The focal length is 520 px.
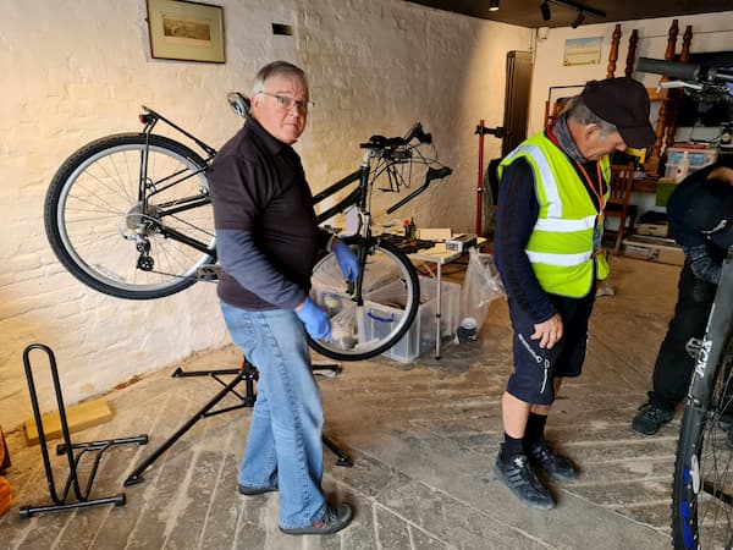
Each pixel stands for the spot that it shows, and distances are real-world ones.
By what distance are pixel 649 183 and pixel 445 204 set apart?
2.07 metres

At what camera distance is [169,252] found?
9.50 feet

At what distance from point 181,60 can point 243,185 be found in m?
1.74

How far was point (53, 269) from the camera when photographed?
2.45 m

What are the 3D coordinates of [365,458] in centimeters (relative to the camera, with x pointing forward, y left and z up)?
(226, 0, -79)

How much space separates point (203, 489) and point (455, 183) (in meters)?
4.16

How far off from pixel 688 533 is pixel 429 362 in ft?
5.65

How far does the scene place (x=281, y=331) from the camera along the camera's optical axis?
5.21 ft

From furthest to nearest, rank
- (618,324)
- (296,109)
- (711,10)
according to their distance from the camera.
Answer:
(711,10) → (618,324) → (296,109)

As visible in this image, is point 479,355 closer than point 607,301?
Yes

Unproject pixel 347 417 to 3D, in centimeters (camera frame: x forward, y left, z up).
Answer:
(257, 9, -70)

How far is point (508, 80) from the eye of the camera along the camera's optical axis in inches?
232

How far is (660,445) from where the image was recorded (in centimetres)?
235

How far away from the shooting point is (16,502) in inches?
79.4

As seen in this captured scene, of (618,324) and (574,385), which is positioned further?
(618,324)

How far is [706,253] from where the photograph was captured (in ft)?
6.88

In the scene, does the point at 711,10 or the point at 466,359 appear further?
the point at 711,10

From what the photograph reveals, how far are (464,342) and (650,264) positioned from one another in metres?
2.81

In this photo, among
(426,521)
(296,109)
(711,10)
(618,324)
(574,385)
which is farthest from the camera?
(711,10)

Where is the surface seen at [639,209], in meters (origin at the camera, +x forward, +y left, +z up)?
(5.98, -3.13, 0.75)

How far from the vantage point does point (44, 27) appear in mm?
2221

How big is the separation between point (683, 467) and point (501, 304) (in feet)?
8.53

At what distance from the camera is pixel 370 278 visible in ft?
10.6
